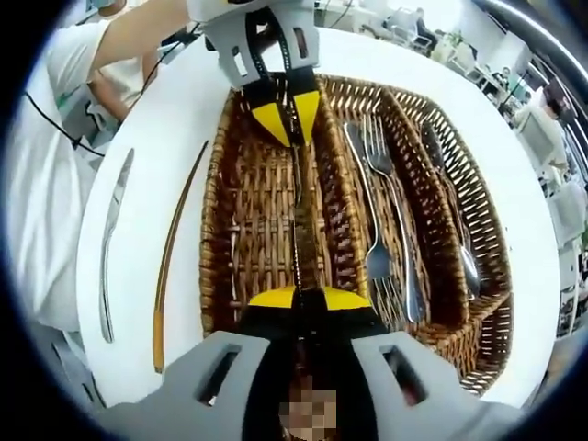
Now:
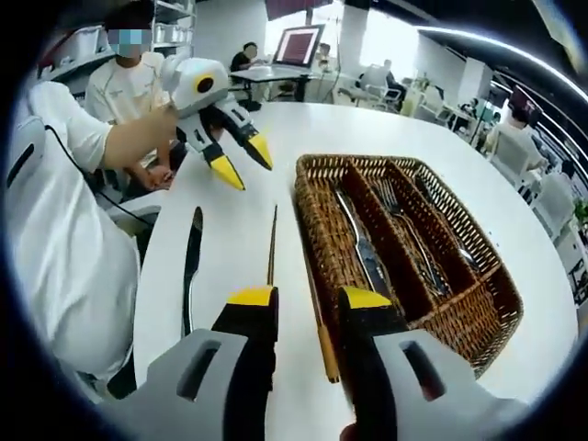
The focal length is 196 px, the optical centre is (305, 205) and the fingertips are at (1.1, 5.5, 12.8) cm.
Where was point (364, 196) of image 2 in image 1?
[323, 133]
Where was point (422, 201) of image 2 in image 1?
[424, 160]
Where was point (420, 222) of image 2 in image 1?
[414, 192]
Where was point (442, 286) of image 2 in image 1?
[415, 304]
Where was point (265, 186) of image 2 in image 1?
[205, 116]
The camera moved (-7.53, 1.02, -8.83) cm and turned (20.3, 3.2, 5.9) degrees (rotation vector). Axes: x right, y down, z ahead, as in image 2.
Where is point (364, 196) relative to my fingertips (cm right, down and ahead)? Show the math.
In image 1: (323, 133)
Lens distortion: small
With the camera's turn undone = (323, 133) rotated by (-20.3, -3.2, -5.9) degrees = (308, 205)
Parallax in x = 308 - 364 = -56 px
Pixels from centre = 308 - 305 = 3 px
Depth = (focal length * move right - pixels from centre * move ahead) / parallax = (196 * (-7.53) - 3 * (-8.83)) / (-56) = (-1475.88 - (-26.49)) / (-56) = -1449.39 / (-56) = 25.9 cm
Right of the camera ~ 8.1 cm
Down from the camera ~ -1.3 cm
Offset = (right, down, depth) - fingertips = (8.1, -1.3, 25.9) - (1.1, 5.5, 12.8) = (7.0, -6.8, 13.1) cm
Between the fingers? no
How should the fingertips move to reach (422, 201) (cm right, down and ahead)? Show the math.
In image 1: (424, 160)
Lens distortion: too large to triangulate
Depth ~ 24.5 cm
Right of the camera ~ 16.8 cm
Down from the camera ~ -0.6 cm
Offset = (right, down, depth) - fingertips = (16.8, -0.6, 24.5) - (1.1, 5.5, 12.8) = (15.7, -6.1, 11.7) cm
Between the fingers? no
